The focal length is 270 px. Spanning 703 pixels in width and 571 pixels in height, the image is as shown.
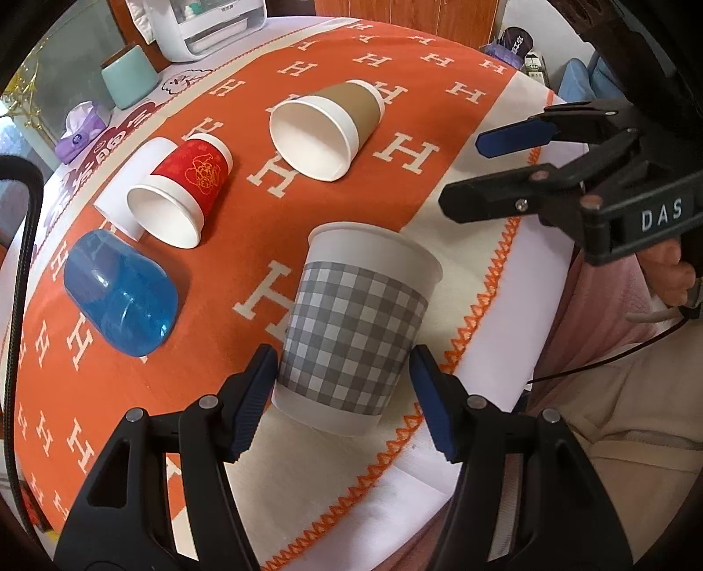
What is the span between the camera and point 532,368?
15.4 centimetres

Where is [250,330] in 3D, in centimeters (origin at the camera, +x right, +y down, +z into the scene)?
(-6.3, 3.6, 17.2)

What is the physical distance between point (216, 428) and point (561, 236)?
286 mm

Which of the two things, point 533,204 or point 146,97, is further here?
point 146,97

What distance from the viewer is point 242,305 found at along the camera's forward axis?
0.179 meters

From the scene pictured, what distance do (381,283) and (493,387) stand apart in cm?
12.0

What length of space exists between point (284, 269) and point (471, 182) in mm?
135

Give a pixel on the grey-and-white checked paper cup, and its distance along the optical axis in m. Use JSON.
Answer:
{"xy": [356, 325], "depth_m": 0.105}

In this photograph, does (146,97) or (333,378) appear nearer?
(333,378)

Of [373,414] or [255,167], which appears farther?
[255,167]

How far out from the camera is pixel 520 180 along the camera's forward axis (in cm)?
8.0

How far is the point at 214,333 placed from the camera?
0.564 ft

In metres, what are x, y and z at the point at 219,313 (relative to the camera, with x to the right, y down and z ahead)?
(-0.089, 0.027, 0.177)

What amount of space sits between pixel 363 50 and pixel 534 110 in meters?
0.292

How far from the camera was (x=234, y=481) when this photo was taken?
131 mm

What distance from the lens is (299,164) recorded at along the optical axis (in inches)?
8.52

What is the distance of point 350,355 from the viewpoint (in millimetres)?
103

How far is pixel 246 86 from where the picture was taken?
11.94 inches
